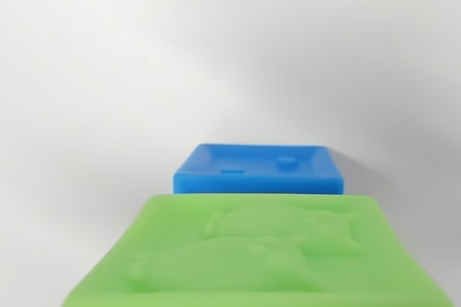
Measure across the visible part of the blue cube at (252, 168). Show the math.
Physical span ~ 5.4 cm
Endpoints: (179, 168), (337, 168)
Apparent span = 337 - 179 = 158 px
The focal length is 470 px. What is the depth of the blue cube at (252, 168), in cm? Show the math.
Depth = focal length * physical span / apparent span = 470 * 5.4 / 158 = 16.1 cm
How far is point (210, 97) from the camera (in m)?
0.190
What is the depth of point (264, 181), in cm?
15.1
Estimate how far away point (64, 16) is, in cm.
18.2
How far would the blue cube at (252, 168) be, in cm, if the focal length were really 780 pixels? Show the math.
Depth = focal length * physical span / apparent span = 780 * 5.4 / 158 = 26.7 cm
